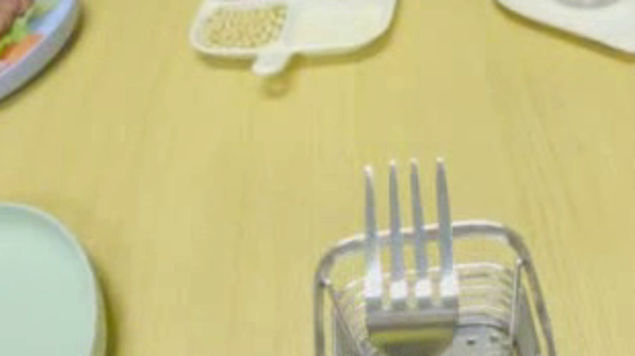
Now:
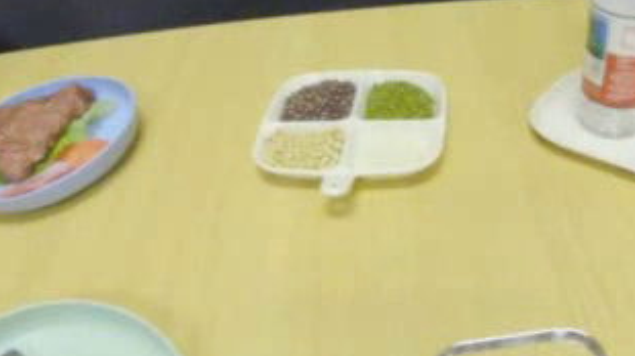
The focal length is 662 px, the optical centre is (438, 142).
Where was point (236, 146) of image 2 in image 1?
[175, 29]
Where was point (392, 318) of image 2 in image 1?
[321, 206]
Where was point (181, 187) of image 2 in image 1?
[117, 77]
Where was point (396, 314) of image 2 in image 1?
[326, 202]
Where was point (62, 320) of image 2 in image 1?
out of view
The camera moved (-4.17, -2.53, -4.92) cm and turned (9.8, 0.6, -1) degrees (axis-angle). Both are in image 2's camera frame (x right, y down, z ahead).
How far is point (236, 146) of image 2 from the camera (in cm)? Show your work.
In image 1: (175, 29)
Lens distortion: too large to triangulate
Depth: about 57.5 cm
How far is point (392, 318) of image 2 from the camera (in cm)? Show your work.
In image 1: (321, 206)
Lens distortion: too large to triangulate
Depth: about 40.1 cm
